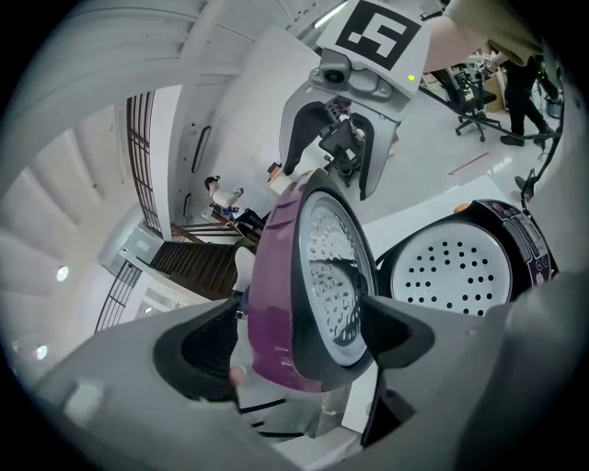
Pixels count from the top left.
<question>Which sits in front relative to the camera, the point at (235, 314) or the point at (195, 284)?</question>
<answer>the point at (235, 314)</answer>
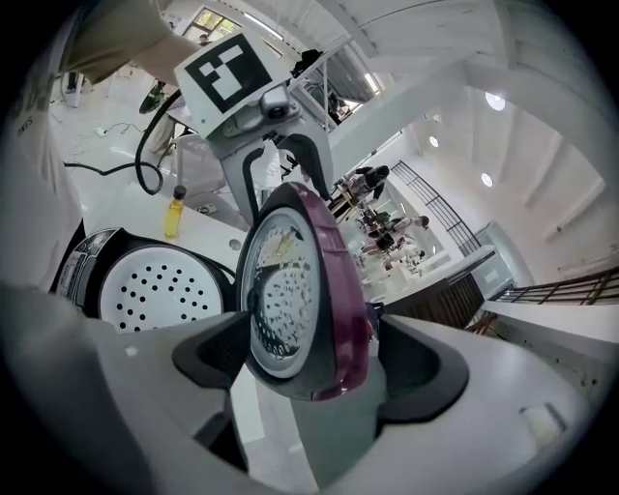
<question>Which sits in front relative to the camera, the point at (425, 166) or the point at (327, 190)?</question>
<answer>the point at (327, 190)</answer>
